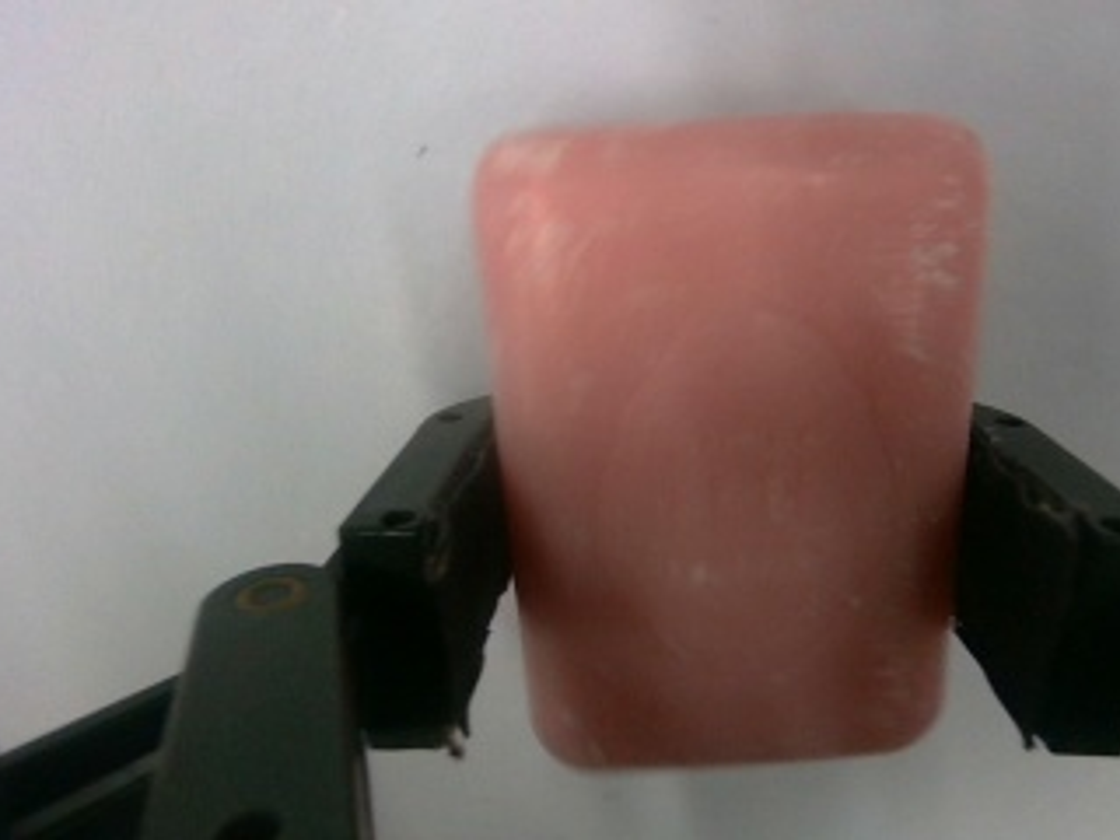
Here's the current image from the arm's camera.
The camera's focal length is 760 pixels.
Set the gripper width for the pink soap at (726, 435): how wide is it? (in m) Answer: 0.05 m
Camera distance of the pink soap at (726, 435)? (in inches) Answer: 3 in
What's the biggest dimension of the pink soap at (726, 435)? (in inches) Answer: 3 in
